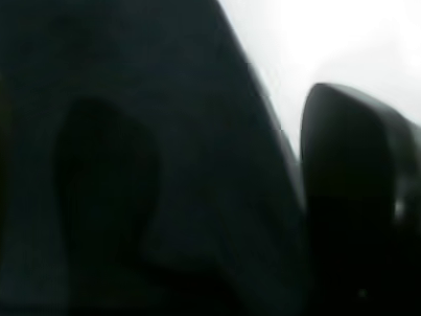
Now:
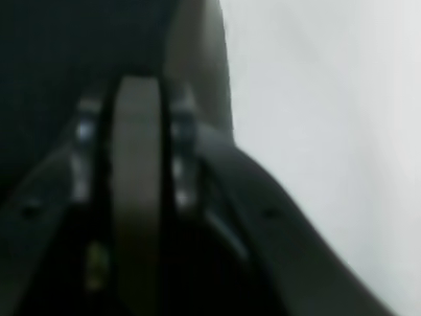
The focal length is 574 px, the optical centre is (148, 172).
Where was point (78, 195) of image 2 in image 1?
on the gripper
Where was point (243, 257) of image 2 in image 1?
on the gripper
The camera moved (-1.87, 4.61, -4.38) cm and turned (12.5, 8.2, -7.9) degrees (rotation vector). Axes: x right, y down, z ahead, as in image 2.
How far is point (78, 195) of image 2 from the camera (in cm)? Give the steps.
Same point in image 1: it moves with the camera, so can't triangulate
Depth by eye: about 9.1 cm
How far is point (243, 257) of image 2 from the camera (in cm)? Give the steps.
Same point in image 1: it moves with the camera, so can't triangulate
Depth by eye: about 8.1 cm
